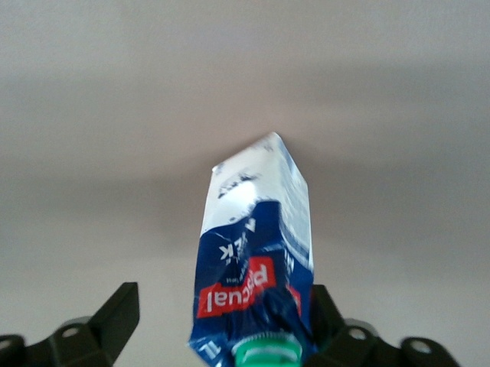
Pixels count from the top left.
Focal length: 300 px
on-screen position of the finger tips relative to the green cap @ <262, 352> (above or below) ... Above.
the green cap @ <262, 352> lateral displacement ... Right by 18 millimetres.
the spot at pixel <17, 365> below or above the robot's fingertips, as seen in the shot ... Below.
